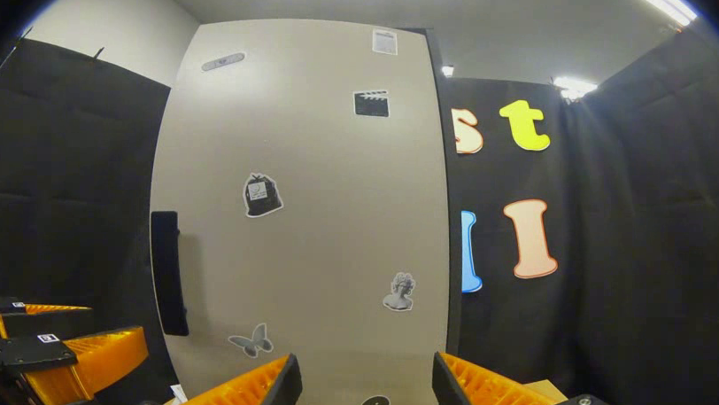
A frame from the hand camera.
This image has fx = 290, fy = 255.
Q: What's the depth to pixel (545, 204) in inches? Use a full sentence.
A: From where the picture was taken, pixel (545, 204) is about 32.7 inches away.
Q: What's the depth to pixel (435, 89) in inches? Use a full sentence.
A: From where the picture was taken, pixel (435, 89) is about 14.7 inches away.
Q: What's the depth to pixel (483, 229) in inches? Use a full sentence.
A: From where the picture was taken, pixel (483, 229) is about 33.0 inches away.
